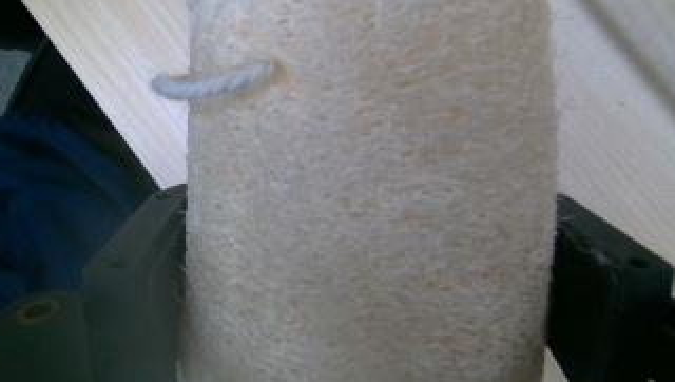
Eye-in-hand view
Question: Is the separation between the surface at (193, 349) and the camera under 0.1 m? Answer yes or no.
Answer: yes

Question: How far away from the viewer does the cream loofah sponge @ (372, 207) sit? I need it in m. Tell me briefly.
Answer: It's about 0.062 m away.

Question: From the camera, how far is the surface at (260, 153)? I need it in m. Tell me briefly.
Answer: It's 0.063 m away.

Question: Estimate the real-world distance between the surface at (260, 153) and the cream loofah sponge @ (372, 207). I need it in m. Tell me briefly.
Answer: It comes to 0.017 m.

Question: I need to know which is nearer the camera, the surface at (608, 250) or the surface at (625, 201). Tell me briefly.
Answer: The surface at (608, 250), I think.

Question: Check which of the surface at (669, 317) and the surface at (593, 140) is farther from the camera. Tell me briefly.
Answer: The surface at (593, 140) is further away.

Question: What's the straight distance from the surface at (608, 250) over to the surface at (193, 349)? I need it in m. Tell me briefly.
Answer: Just about 0.067 m.

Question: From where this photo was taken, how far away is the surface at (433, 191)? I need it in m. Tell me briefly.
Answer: Looks like 0.063 m.

